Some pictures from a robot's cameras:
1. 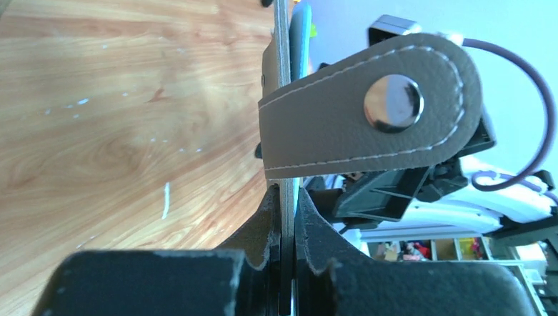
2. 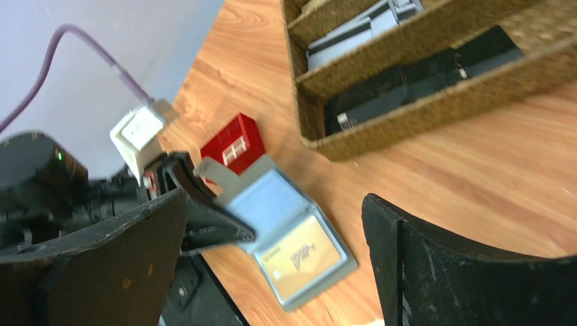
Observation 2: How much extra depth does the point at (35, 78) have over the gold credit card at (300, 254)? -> The camera's distance to the point at (35, 78) is greater than its distance to the gold credit card at (300, 254) by 20.3 cm.
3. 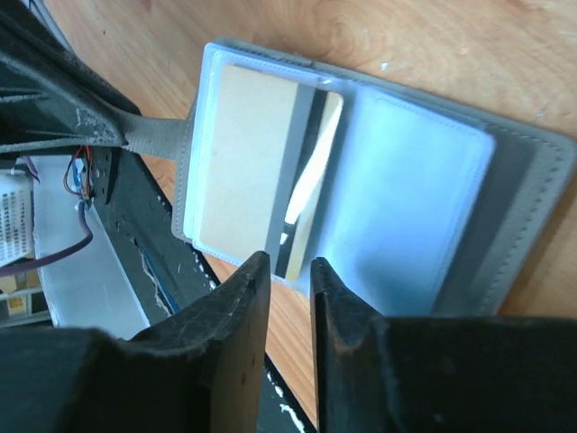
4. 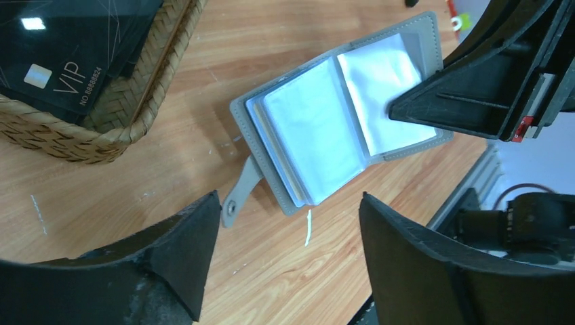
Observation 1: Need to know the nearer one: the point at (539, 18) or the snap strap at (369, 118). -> Of the point at (539, 18) and the snap strap at (369, 118), nearest the camera position is the snap strap at (369, 118).
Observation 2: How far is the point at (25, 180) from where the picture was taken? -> The estimated depth of the point at (25, 180) from the camera is 22.5 cm.
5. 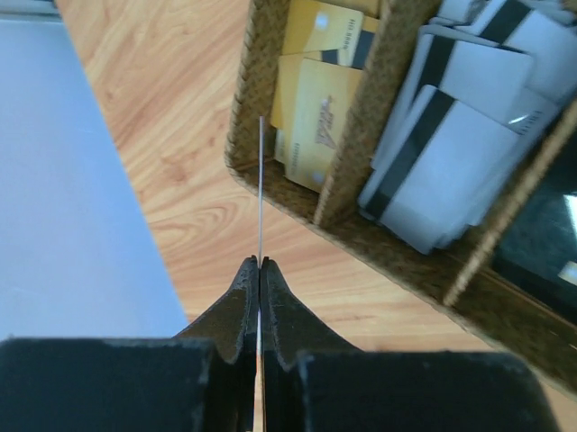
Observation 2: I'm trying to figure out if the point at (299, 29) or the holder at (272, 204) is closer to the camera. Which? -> Depth-wise, of the point at (299, 29) and the holder at (272, 204), the nearer is the holder at (272, 204).
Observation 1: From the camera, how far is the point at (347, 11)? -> Measured from the camera, the point at (347, 11) is 72.0 cm away.
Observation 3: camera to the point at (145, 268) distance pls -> The camera is separated from the point at (145, 268) by 34.4 cm.
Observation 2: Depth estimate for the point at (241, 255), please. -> The point at (241, 255) is at a depth of 39.7 cm.
